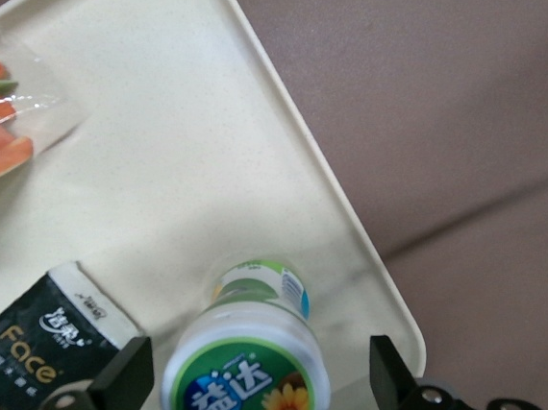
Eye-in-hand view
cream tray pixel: (x=168, y=164)
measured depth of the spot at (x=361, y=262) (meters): 0.19
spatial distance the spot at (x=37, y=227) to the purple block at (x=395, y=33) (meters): Not in frame
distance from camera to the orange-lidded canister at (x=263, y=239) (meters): Orange-lidded canister not found
